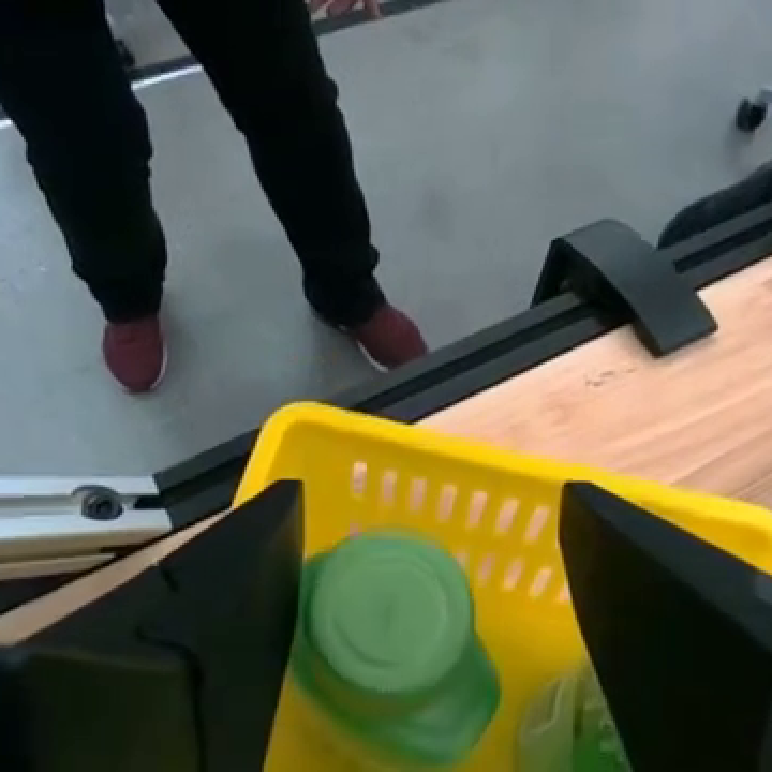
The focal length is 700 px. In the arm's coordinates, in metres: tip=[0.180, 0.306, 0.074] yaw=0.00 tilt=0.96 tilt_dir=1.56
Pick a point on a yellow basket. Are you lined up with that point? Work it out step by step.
Yellow basket: pixel (393, 474)
Where the gripper would land if it went straight down: (407, 655)
Gap right in the image ~ -0.006 m
Gap up in the image ~ 0.024 m
Image right, in the arm's axes = (cos(yaw), sin(yaw)) = (cos(0.00), sin(0.00)) = (1.000, 0.000)
Image up, in the arm's axes = (-sin(yaw), cos(yaw)) = (0.000, 1.000)
Move = gap right * image right + gap up * image up = -0.006 * (1.000, 0.000) + 0.024 * (0.000, 1.000) = (-0.006, 0.024) m
Goal = tip + move = (0.180, 0.306) + (-0.006, 0.024) = (0.174, 0.330) m
Length of the move = sqrt((-0.006)**2 + 0.024**2) = 0.025 m
Lined up (within 0.02 m)? 0.025 >= 0.02, so no
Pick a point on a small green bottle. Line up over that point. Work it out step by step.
Small green bottle: pixel (393, 667)
Where the gripper would land if it went straight down: (407, 655)
Gap right in the image ~ -0.008 m
Gap up in the image ~ -0.025 m
Image right, in the arm's axes = (cos(yaw), sin(yaw)) = (cos(0.00), sin(0.00)) = (1.000, 0.000)
Image up, in the arm's axes = (-sin(yaw), cos(yaw)) = (0.000, 1.000)
Move = gap right * image right + gap up * image up = -0.008 * (1.000, 0.000) + (-0.025) * (0.000, 1.000) = (-0.008, -0.025) m
Goal = tip + move = (0.180, 0.306) + (-0.008, -0.025) = (0.172, 0.281) m
Length of the move = sqrt((-0.008)**2 + (-0.025)**2) = 0.026 m
Already lined up (within 0.02 m)? 0.026 >= 0.02, so no
